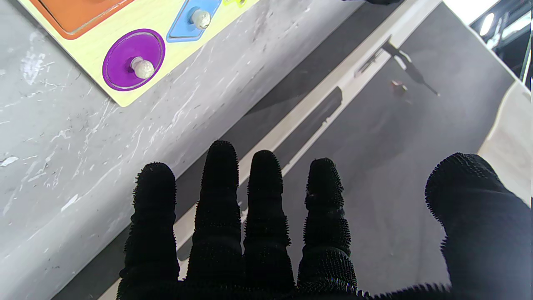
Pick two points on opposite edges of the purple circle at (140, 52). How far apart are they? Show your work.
Real size ≈ 4.9 cm
Edge pixels: (108, 85), (159, 34)
Size in the image = sqrt((159 - 108)^2 + (85 - 34)^2) = 72 px
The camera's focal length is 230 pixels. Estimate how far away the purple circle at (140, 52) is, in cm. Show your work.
Depth = focal length * real size / size in the image = 230 * 4.9 / 72 = 15.7 cm
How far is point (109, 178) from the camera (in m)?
0.250
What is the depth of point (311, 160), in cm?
57.7
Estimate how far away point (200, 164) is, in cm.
48.6
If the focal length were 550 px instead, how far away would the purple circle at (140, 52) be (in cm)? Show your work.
Depth = focal length * real size / size in the image = 550 * 4.9 / 72 = 37.4 cm
